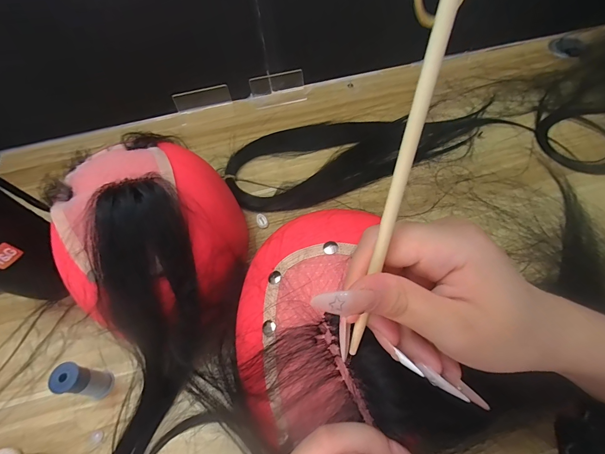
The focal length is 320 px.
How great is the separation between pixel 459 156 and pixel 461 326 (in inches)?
12.56

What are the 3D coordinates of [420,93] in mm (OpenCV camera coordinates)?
(42, -48, 113)

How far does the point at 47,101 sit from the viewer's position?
1.670ft

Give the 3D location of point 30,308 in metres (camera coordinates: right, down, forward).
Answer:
(-0.279, 0.084, 0.324)

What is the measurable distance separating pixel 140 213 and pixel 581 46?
2.144 ft

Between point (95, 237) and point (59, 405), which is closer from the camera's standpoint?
point (95, 237)

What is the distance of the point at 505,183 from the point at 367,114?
0.193 meters

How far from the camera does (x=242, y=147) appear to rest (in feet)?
1.406

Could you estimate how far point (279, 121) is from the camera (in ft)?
1.462

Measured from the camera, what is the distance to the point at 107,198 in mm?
226

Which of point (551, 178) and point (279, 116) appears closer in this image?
point (551, 178)

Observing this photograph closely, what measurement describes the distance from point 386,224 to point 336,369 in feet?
0.298

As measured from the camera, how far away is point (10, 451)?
25.5 centimetres

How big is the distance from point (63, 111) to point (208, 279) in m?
0.478

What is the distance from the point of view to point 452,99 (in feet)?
1.438

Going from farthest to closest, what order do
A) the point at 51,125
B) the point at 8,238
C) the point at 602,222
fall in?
the point at 51,125 → the point at 602,222 → the point at 8,238

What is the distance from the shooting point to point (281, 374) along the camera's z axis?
18.2cm

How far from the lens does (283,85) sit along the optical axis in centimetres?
47.1

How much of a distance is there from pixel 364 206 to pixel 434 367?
225 mm

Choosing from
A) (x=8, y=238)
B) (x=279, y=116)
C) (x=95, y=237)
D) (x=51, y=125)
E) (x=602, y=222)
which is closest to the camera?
(x=95, y=237)

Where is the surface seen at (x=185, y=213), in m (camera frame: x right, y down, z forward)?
(-0.091, -0.010, 0.243)

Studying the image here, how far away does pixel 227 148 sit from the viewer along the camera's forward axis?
0.423m

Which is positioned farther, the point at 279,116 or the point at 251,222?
the point at 279,116
